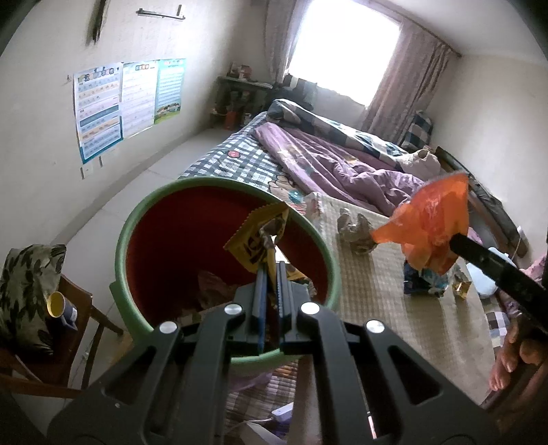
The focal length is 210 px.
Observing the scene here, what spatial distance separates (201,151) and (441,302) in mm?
2248

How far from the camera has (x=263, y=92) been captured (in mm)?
2433

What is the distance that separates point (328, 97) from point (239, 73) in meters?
1.248

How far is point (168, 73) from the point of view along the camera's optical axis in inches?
51.03

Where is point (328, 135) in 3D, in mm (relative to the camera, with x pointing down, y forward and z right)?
(-658, 1611, 462)

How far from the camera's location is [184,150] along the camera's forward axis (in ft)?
6.509

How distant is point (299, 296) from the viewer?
0.088 metres

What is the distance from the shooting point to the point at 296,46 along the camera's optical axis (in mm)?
2044

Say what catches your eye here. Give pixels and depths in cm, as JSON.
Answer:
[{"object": "yellow wrapper", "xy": [255, 239], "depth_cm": 13.0}, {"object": "bin", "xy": [136, 219], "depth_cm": 19.4}, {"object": "orange bag", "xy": [427, 223], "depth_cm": 13.8}]

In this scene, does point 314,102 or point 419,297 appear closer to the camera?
point 419,297

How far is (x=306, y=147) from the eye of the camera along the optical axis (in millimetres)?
1446

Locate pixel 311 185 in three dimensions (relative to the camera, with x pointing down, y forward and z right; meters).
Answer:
(-0.154, 1.097, 0.207)

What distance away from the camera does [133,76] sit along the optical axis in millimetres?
960

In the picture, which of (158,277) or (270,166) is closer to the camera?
(158,277)

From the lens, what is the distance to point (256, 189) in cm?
29.6

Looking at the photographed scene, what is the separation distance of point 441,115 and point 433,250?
315.3 centimetres

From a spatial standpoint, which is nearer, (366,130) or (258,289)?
(258,289)

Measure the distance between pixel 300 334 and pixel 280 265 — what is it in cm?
4.8
